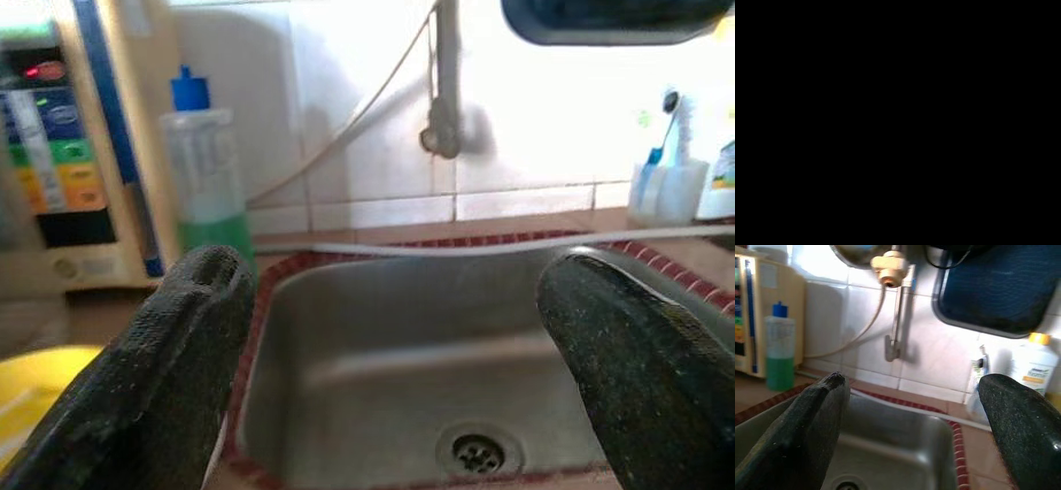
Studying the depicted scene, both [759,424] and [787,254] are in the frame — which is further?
[787,254]

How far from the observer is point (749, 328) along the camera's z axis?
46.2 centimetres

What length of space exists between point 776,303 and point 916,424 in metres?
0.452

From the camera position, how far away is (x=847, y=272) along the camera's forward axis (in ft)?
1.890

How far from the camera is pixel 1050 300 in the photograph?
1.436 ft

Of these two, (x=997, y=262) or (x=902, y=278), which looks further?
(x=997, y=262)

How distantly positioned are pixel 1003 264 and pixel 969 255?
0.075 metres

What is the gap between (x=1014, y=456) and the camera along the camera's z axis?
0.075 m

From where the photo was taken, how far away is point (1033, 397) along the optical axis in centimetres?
7.1

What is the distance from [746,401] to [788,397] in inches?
3.33

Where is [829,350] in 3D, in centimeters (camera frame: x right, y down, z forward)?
(-21.1, -4.4, 63.4)

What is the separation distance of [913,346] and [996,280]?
257 millimetres

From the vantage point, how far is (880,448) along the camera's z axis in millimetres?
552

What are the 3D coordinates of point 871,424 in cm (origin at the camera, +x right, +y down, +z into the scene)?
(-6.9, 16.0, 55.0)

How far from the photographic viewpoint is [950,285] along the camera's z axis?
478mm

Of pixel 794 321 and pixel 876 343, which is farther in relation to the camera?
pixel 876 343

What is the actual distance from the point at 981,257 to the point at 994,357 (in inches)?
9.62

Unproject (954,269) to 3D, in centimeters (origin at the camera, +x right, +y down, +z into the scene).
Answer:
(13.1, -21.9, 46.5)

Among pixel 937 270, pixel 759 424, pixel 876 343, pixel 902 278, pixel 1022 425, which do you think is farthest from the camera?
pixel 876 343

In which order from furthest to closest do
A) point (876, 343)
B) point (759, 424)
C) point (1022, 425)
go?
point (876, 343), point (759, 424), point (1022, 425)

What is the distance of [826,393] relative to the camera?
74 mm

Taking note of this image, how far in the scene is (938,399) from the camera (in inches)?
22.91

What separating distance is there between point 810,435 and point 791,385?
1.650 feet
